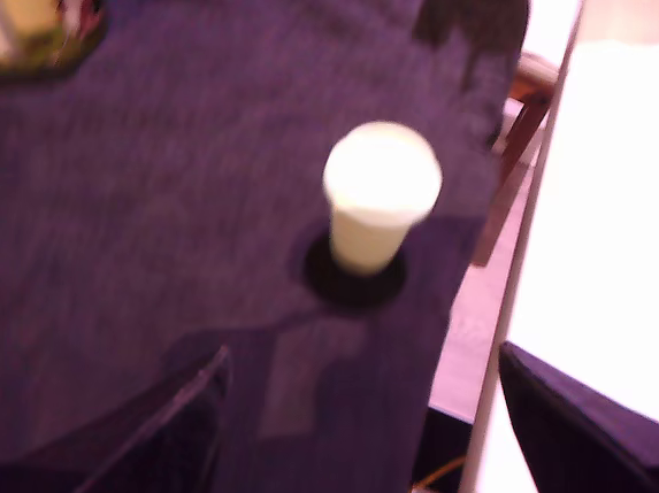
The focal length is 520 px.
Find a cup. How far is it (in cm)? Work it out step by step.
Position in the image: (382, 178)
Endpoints: (328, 159), (412, 226)
Apparent size = sqrt((412 - 328)^2 + (226 - 159)^2) = 107 px
Physical size ≈ 3.3 cm
Distance = focal length * physical size / apparent size = 520 * 3.3 / 107 = 16.0 cm
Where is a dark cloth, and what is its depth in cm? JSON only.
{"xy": [150, 209], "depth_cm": 18.8}
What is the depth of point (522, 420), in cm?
11.2
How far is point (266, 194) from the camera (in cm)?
19.9
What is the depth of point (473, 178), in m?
0.21
